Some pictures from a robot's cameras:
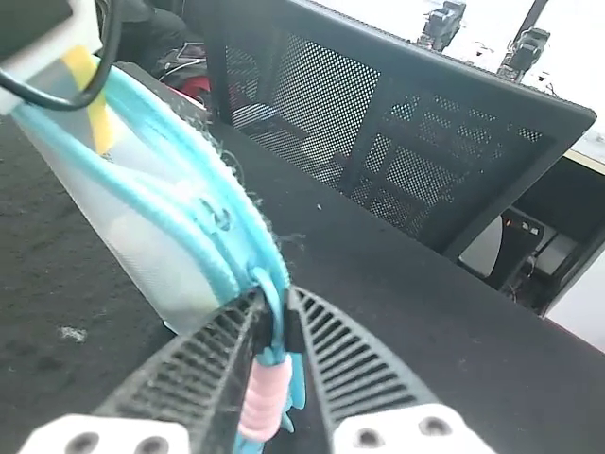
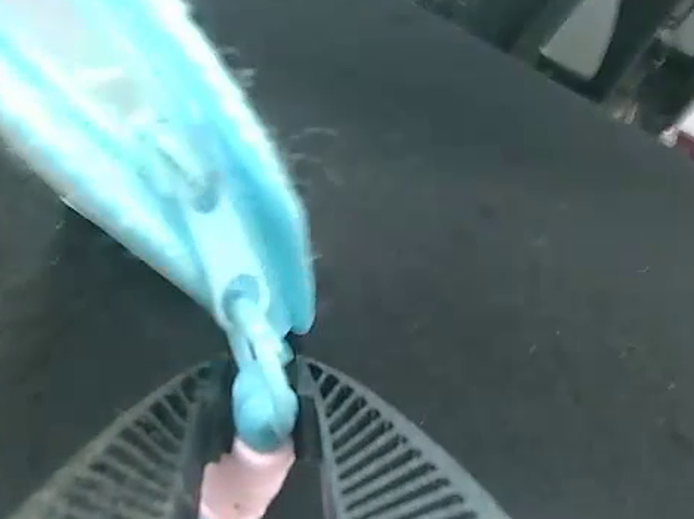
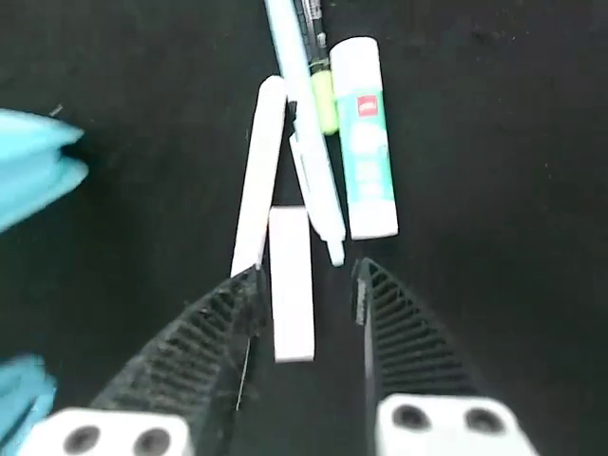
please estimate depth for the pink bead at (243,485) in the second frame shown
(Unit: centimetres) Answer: approximately 12.7 cm
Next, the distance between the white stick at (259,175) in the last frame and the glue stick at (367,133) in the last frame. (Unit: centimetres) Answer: approximately 5.0 cm
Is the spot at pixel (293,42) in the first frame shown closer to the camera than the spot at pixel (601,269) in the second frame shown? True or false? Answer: false
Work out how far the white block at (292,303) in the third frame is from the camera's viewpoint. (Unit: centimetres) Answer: approximately 17.9 cm
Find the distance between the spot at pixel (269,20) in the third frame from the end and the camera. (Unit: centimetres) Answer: approximately 53.2 cm
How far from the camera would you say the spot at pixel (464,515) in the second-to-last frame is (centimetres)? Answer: approximately 9.1 cm
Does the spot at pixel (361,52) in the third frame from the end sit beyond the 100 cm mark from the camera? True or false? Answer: false
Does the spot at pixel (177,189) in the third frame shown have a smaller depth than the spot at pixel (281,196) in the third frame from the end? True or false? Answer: true
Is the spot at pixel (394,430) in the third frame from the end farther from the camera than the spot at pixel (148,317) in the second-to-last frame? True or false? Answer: false
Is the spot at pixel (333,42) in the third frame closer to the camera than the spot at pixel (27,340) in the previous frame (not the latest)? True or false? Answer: true
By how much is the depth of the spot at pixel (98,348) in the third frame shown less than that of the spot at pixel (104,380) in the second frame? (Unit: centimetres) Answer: 4.4 cm
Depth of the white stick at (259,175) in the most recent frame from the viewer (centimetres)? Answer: approximately 19.1 cm
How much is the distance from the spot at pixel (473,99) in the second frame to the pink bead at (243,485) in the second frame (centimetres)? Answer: approximately 29.0 cm
